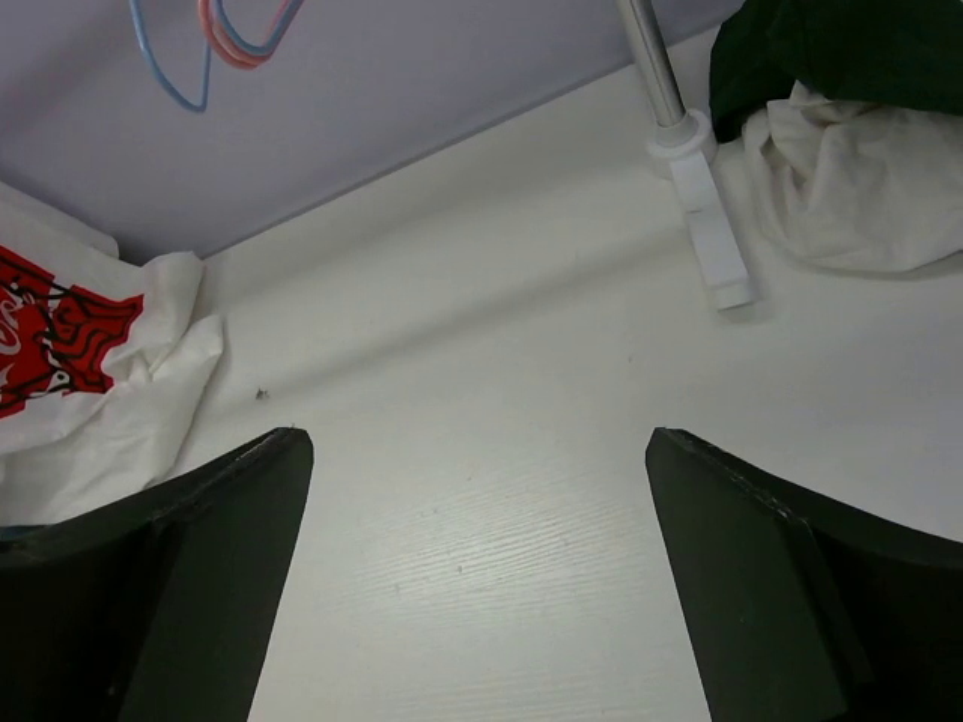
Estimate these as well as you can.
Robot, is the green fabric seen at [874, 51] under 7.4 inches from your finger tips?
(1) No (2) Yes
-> 1
